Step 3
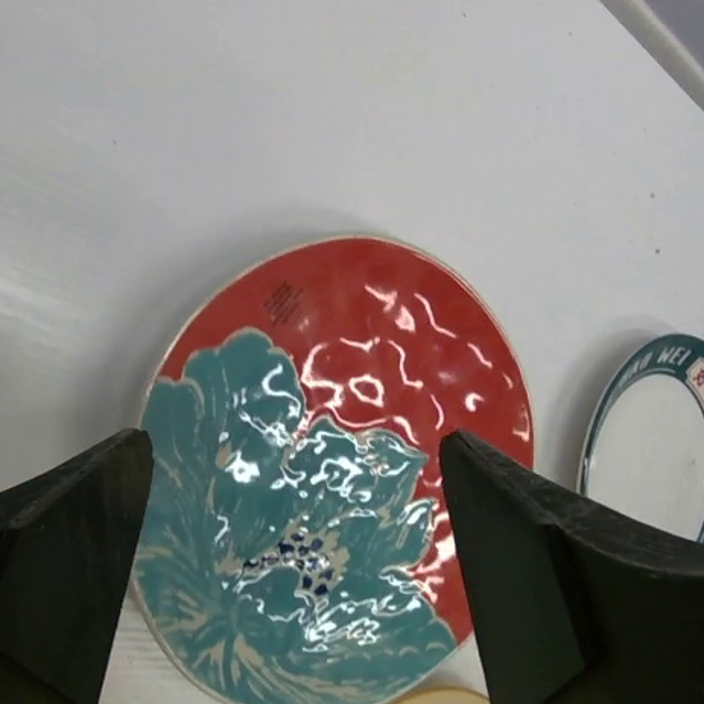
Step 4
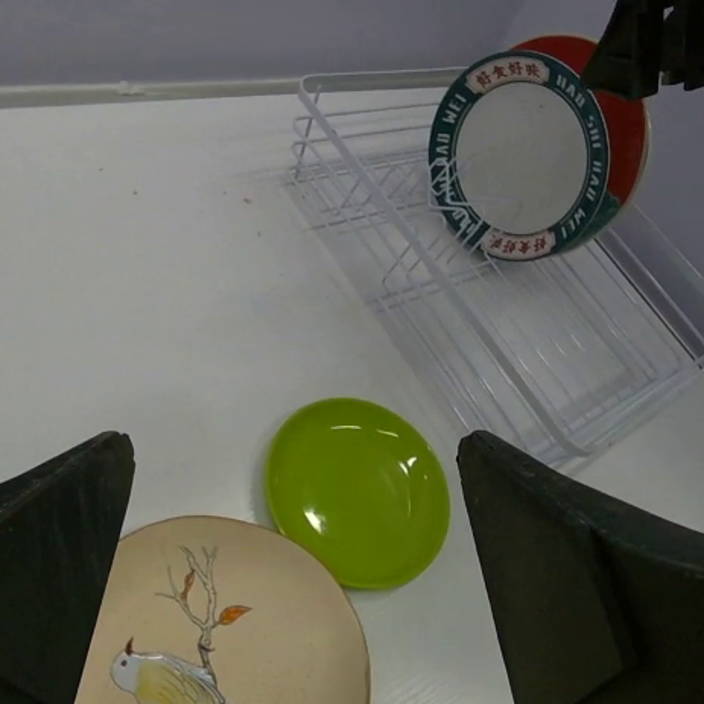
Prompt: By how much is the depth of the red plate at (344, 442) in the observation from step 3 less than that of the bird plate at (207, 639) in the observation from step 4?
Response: 9.2 centimeters

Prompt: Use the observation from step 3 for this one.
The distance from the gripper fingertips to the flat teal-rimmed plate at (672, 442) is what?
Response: 37.3 centimeters

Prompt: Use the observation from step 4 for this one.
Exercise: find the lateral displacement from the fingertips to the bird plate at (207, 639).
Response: left by 6.4 centimeters

